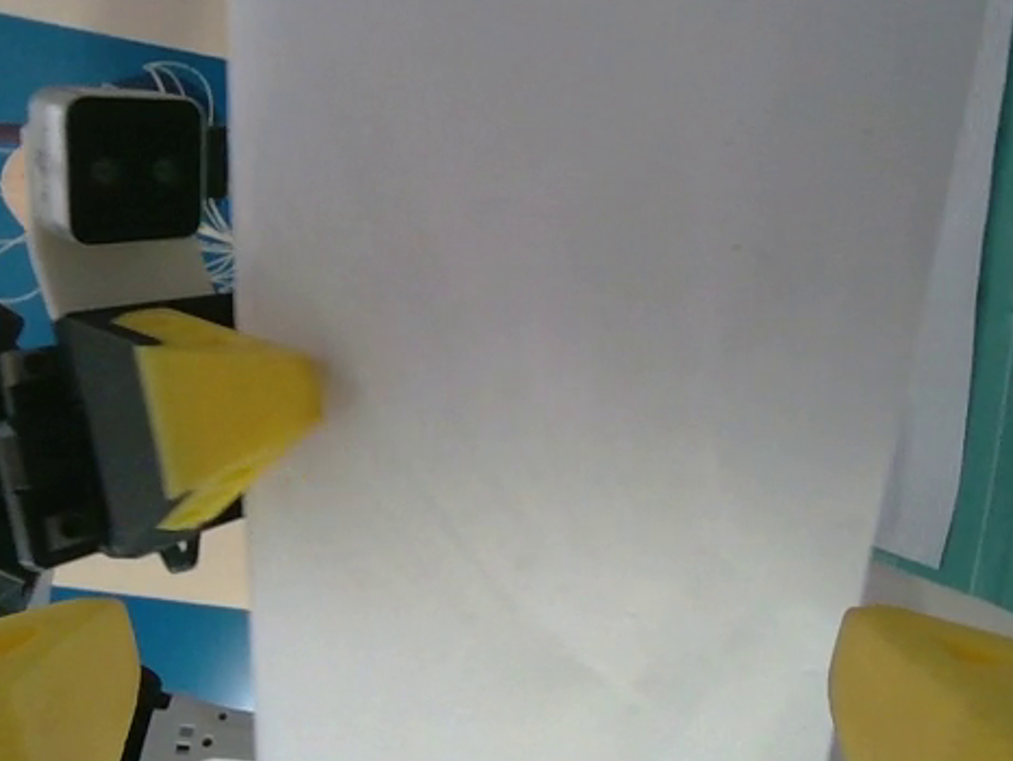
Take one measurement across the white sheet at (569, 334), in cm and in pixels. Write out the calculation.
Actual size: about 13.8 cm
Edges: (274, 334), (911, 334)
Size in the image = 911 - 274 = 637 px
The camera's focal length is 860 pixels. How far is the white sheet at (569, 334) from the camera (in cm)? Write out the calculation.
Depth = focal length * actual size / size in the image = 860 * 13.8 / 637 = 18.6 cm
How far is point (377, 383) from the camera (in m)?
0.190
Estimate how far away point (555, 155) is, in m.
0.174
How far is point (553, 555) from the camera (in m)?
0.189
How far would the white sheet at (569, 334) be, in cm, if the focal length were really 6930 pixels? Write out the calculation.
Depth = focal length * actual size / size in the image = 6930 * 13.8 / 637 = 150.1 cm
